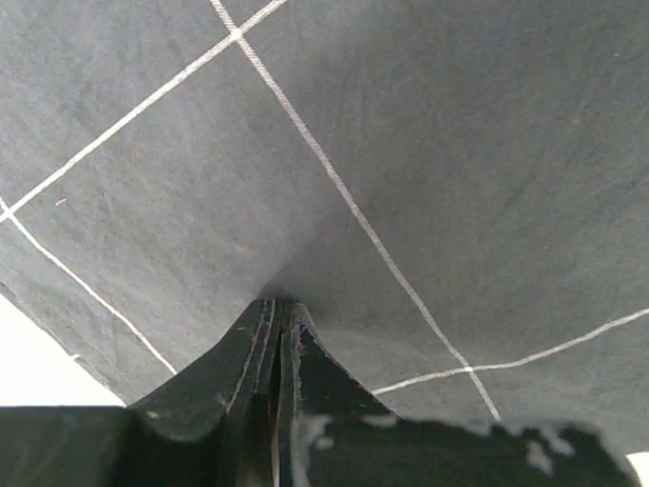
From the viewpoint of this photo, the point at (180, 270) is 15 centimeters away.
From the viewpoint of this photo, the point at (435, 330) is 15 centimeters away.
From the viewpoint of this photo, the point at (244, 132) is 13 centimeters away.
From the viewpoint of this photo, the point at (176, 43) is 12 centimeters away.
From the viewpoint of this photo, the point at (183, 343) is 17 centimeters away.
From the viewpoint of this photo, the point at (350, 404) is 8 centimeters away.
